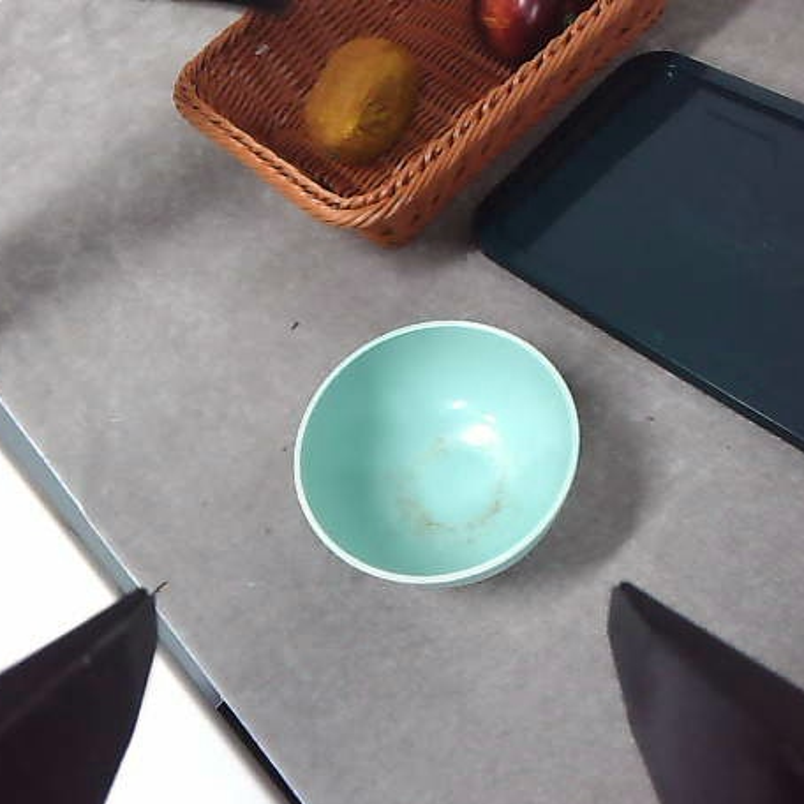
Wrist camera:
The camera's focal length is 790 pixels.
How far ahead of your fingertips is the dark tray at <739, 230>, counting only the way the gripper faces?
11.7in from the fingertips.
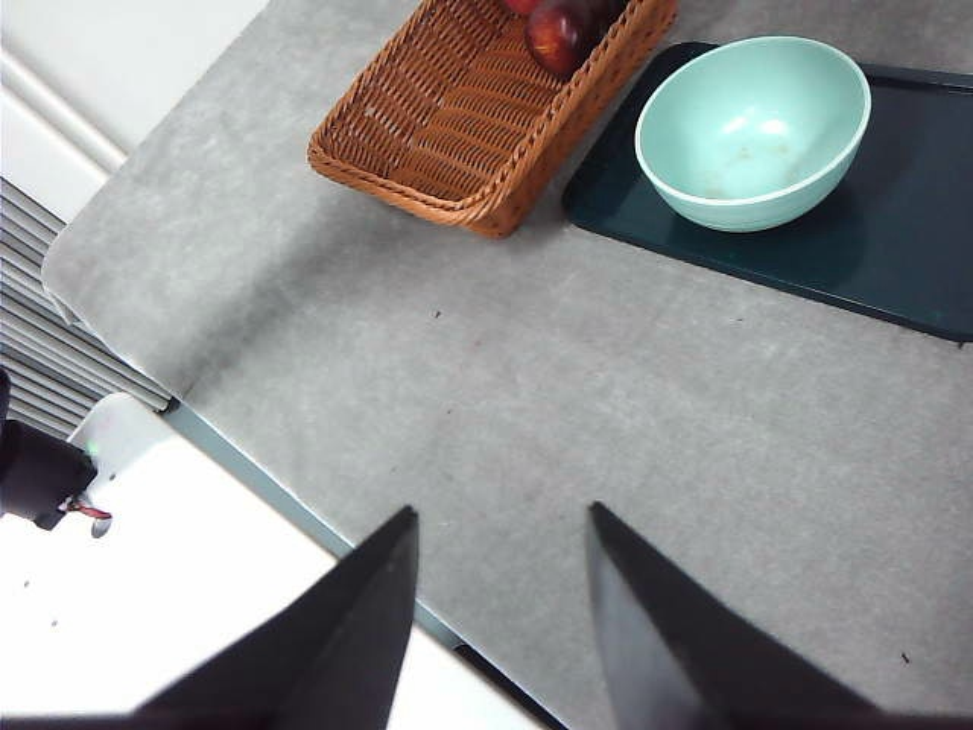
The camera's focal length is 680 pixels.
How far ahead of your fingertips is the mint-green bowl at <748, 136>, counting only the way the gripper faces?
13.4in from the fingertips.
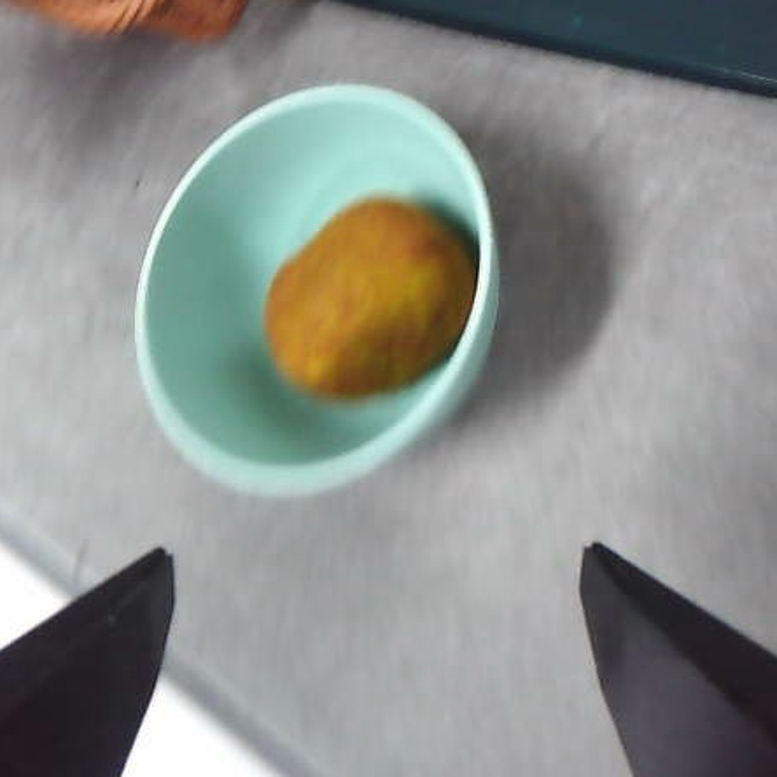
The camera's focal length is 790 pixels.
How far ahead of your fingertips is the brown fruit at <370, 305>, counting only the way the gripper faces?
4.8in from the fingertips.
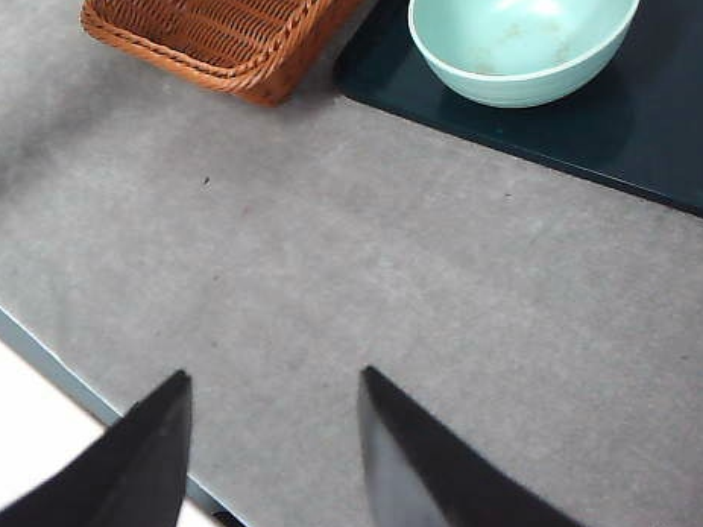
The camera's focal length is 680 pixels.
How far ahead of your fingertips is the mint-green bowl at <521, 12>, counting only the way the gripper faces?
13.4in from the fingertips.
